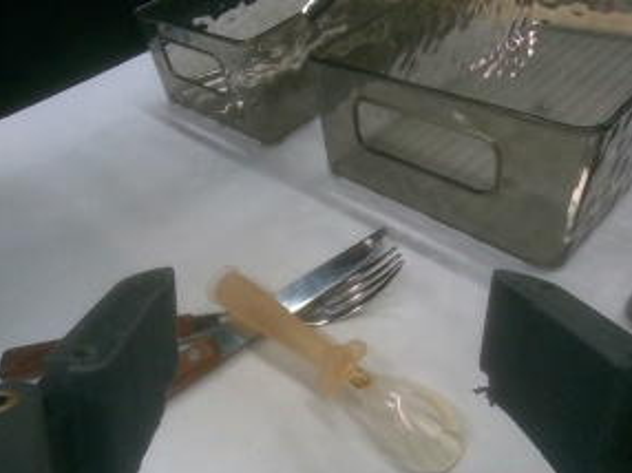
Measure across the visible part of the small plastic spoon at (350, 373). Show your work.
Physical size: about 12.8 cm
Edges: (222, 271), (455, 458)
Apparent size = sqrt((455 - 222)^2 + (458 - 271)^2) = 299 px
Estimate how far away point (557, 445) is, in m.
0.079
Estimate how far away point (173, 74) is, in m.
0.387
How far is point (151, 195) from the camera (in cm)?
33.1
